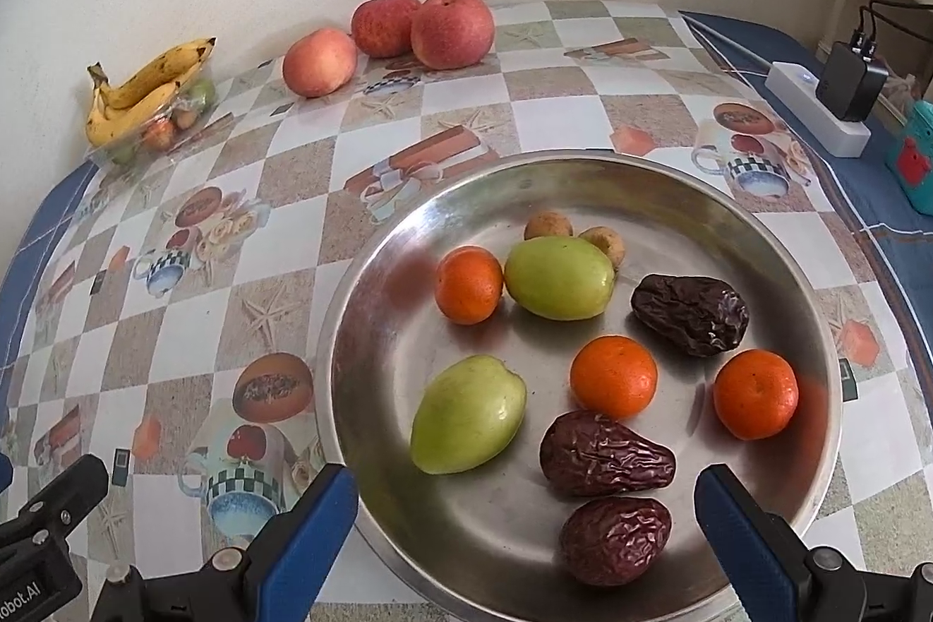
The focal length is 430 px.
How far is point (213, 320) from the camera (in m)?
0.224
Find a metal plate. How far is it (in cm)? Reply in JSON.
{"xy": [472, 540], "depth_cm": 16.5}
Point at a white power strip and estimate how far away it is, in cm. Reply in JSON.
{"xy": [793, 84], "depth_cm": 28.9}
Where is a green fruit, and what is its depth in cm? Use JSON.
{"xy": [472, 409], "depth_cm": 15.9}
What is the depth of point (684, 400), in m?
0.192
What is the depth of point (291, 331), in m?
0.218
